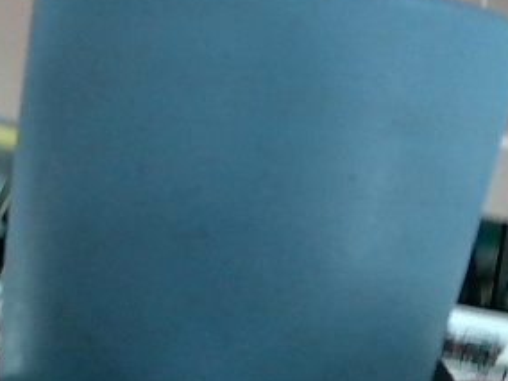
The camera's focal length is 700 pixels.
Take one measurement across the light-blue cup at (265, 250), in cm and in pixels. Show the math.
Real size ≈ 6.7 cm
Edges: (12, 218), (463, 276)
Size in pixels = sqrt((463 - 12)^2 + (276 - 218)^2) = 455 px
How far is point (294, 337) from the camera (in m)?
0.087
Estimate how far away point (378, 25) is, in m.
0.080
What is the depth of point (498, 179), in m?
0.893
